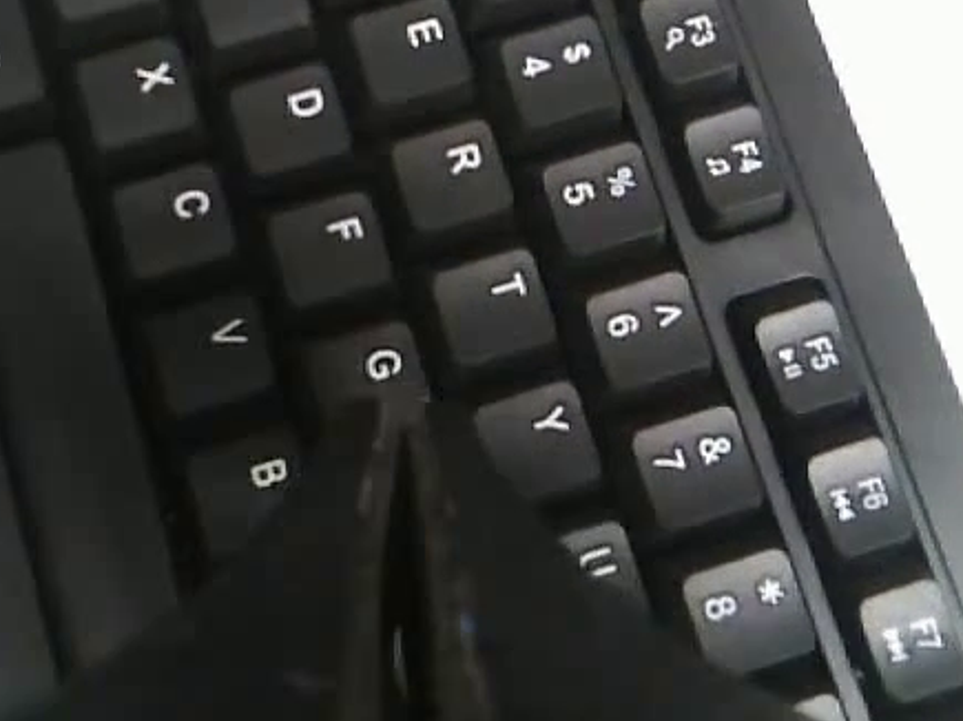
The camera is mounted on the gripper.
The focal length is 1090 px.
Should the TCP slide left or right to align with the keyboard located at column 253, row 89? For the keyboard located at column 253, row 89, it's left.
How far forward of the tool tip is the keyboard located at column 253, row 89, along the tool axis? About 0.048 m, forward only.
From what the wrist cam shows, up or down to be dead-on the keyboard located at column 253, row 89? Looks like up.
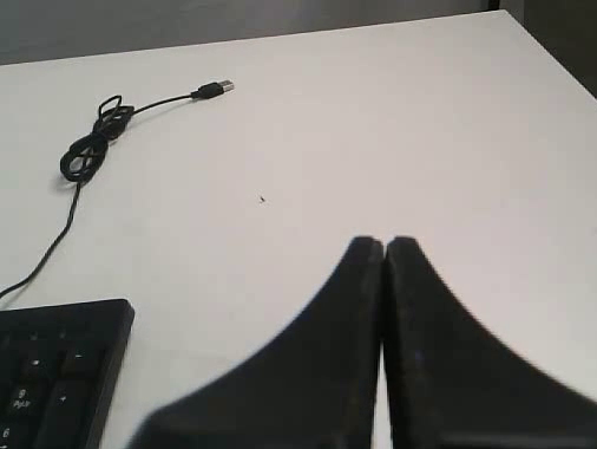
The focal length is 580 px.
Should the TCP slide left or right to align with the key located at column 64, row 412? For the key located at column 64, row 412, it's left.
How far forward of the tool tip is the keyboard located at column 61, row 352, along the tool axis? About 0.146 m, forward only.
From what the wrist cam shows, up or down to be dead-on the keyboard located at column 61, row 352? Looks like down.
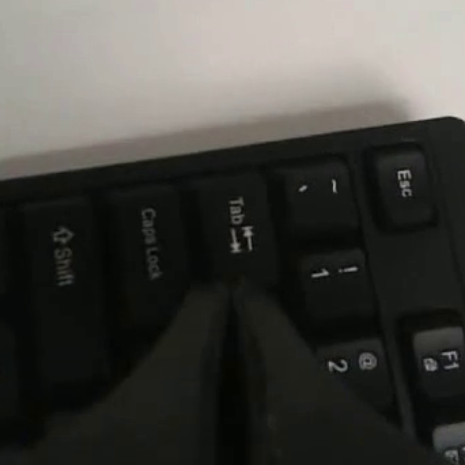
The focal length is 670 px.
Should the TCP slide left or right to align with the keyboard located at column 22, row 294? For the keyboard located at column 22, row 294, it's left.
How far forward of the tool tip is the keyboard located at column 22, row 294, along the tool axis? About 0.024 m, forward only.
